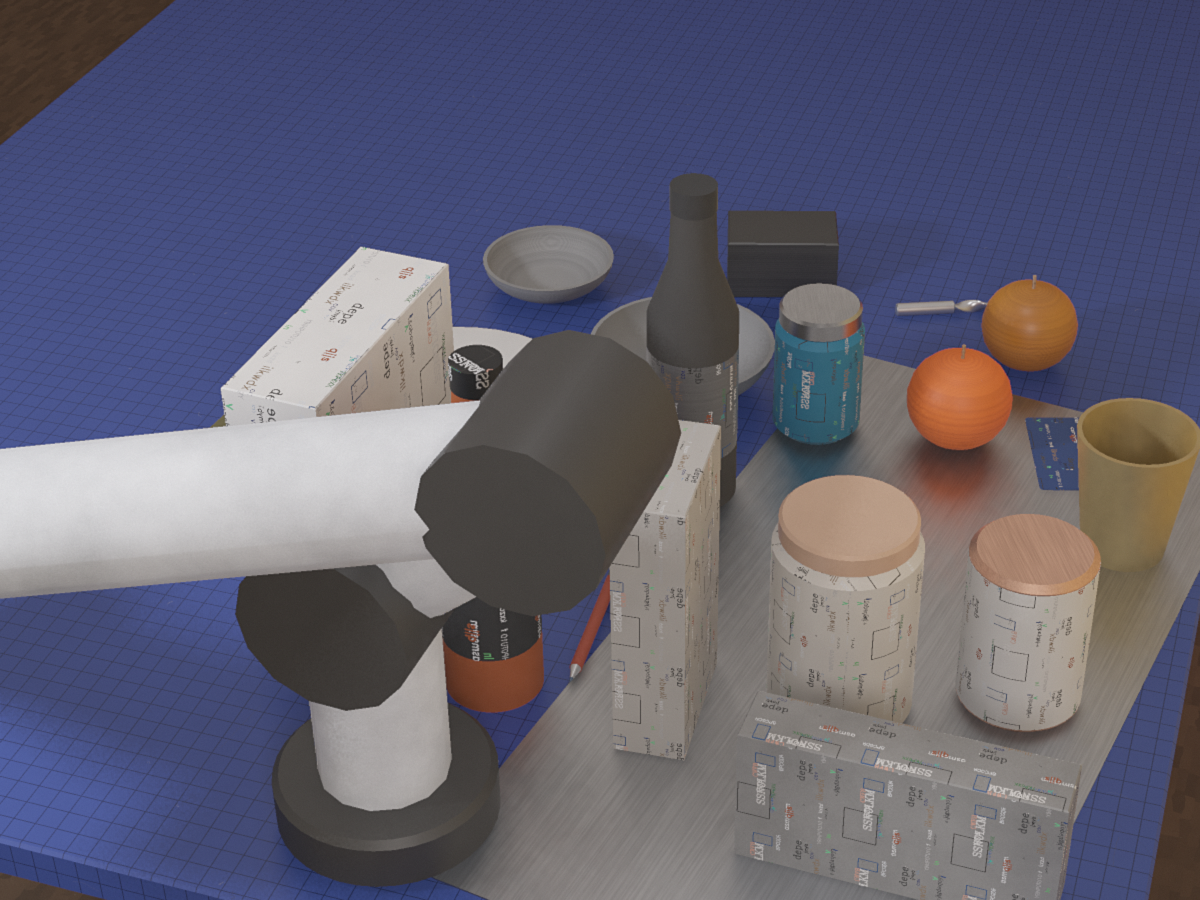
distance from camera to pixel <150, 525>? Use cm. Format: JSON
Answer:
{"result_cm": 104}
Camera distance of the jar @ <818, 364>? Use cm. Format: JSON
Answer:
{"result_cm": 147}
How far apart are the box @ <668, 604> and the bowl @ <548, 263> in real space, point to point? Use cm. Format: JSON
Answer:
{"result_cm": 58}
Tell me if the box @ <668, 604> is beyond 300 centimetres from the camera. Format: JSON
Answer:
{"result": false}
